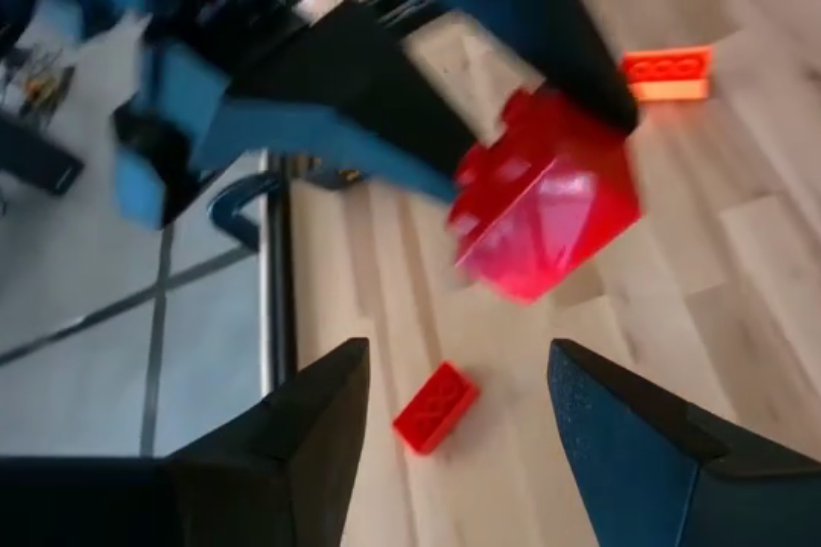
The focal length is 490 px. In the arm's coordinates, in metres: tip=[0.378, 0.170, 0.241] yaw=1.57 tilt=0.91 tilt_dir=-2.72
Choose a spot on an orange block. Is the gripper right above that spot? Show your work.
Orange block: pixel (668, 73)
Where the gripper would land: (630, 463)
Offset right in the image ≈ 0.080 m
Offset up in the image ≈ 0.273 m
Image right, in the arm's axes = (cos(yaw), sin(yaw)) = (cos(1.57), sin(1.57)) = (0.001, 1.000)
Image up, in the arm's axes = (-sin(yaw), cos(yaw)) = (-1.000, 0.001)
Move = offset right * image right + offset up * image up = 0.080 * (0.001, 1.000) + 0.273 * (-1.000, 0.001) = (-0.273, 0.080) m
New position = tip + move = (0.378, 0.170) + (-0.273, 0.080) = (0.105, 0.250) m
Length of the move = sqrt((-0.273)^2 + 0.080^2) = 0.284 m
Lined up (within 0.02 m)? 0.284 >= 0.02, so no
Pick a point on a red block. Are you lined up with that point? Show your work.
Red block: pixel (438, 407)
Where the gripper would land: (630, 463)
Offset right in the image ≈ -0.123 m
Offset up in the image ≈ 0.043 m
Image right, in the arm's axes = (cos(yaw), sin(yaw)) = (cos(1.57), sin(1.57)) = (0.001, 1.000)
Image up, in the arm's axes = (-sin(yaw), cos(yaw)) = (-1.000, 0.001)
Move = offset right * image right + offset up * image up = -0.123 * (0.001, 1.000) + 0.043 * (-1.000, 0.001) = (-0.043, -0.123) m
New position = tip + move = (0.378, 0.170) + (-0.043, -0.123) = (0.335, 0.047) m
Length of the move = sqrt((-0.043)^2 + (-0.123)^2) = 0.130 m
Lined up (within 0.02 m)? 0.130 >= 0.02, so no
